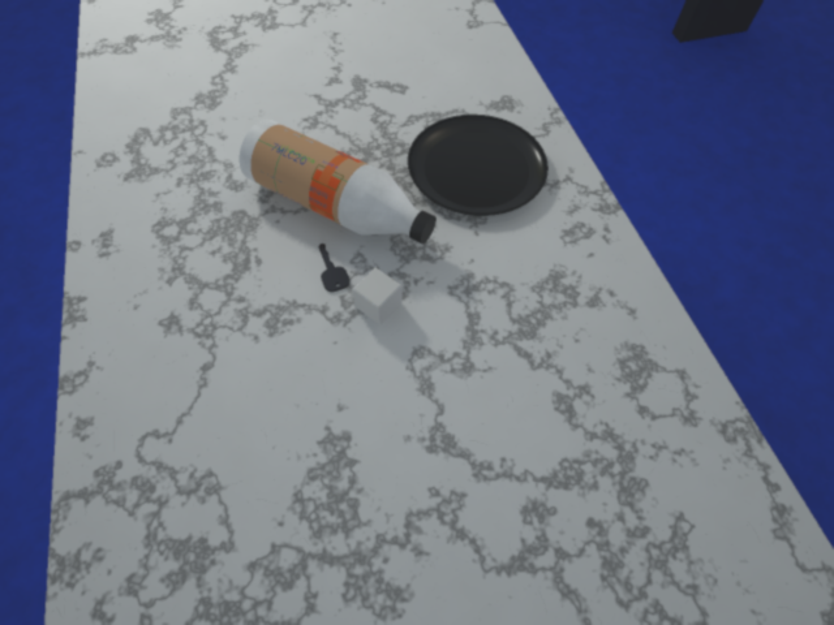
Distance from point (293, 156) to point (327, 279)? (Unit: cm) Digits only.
12.4
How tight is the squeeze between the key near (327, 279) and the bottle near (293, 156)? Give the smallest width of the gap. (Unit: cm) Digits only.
2.4
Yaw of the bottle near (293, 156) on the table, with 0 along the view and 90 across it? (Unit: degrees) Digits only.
60
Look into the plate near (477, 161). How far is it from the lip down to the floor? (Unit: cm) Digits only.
1.0
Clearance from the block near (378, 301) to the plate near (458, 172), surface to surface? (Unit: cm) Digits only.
11.3
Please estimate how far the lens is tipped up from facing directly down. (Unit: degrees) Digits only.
31
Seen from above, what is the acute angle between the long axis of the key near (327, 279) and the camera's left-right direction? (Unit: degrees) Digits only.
68
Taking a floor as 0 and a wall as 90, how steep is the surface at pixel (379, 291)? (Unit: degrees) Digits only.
0
